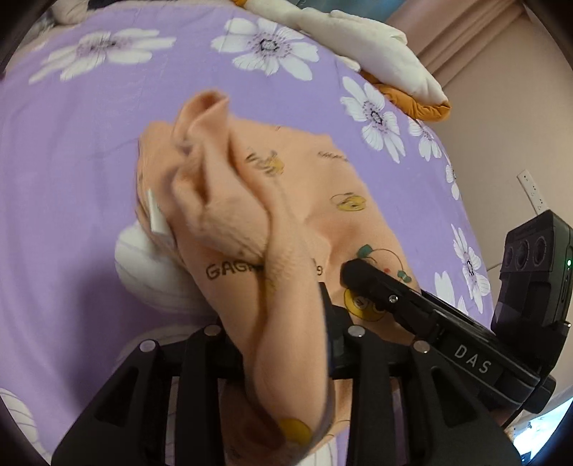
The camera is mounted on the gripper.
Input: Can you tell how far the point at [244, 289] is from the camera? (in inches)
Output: 3.1
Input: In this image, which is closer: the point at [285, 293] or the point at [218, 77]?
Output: point at [285, 293]
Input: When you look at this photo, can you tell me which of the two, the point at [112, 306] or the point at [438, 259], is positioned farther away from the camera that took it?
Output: point at [438, 259]
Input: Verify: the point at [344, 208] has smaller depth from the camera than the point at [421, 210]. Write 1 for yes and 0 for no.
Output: 1
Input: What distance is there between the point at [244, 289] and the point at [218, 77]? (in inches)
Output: 11.3
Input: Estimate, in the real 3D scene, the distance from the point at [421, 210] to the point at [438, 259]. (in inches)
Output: 4.0
